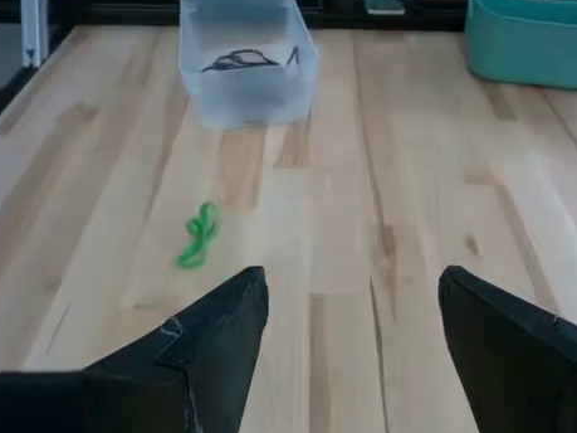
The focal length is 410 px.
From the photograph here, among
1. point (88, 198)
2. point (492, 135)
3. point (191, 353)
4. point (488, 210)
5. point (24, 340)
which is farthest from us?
point (492, 135)

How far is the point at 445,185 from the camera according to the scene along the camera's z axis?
351mm

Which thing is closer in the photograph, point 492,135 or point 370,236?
point 370,236

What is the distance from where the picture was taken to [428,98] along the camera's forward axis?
43.9 centimetres

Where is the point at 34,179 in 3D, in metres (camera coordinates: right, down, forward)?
(-0.220, -0.032, 0.373)

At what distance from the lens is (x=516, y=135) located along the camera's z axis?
0.39 meters

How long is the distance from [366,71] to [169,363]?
475 millimetres

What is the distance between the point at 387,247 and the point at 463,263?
2.26 inches

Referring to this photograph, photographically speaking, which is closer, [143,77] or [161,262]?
[161,262]

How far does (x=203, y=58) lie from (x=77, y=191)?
0.23m

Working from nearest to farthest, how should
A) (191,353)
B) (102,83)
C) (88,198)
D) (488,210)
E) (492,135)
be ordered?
1. (191,353)
2. (488,210)
3. (88,198)
4. (492,135)
5. (102,83)

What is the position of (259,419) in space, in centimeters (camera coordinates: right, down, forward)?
(-1.6, 11.6, 23.5)

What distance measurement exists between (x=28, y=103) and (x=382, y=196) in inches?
15.02

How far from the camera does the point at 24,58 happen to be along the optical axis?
503mm

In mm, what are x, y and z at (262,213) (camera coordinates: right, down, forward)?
(-20, -3, 338)

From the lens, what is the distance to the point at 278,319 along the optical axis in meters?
0.28

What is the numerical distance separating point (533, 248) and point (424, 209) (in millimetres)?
89

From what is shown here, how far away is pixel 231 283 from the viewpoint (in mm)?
93

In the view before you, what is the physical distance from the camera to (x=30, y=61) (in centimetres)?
50.3

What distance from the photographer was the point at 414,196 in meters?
0.34

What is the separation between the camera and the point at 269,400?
242mm

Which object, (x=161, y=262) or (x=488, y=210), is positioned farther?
(x=488, y=210)

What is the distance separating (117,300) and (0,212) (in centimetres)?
14.2
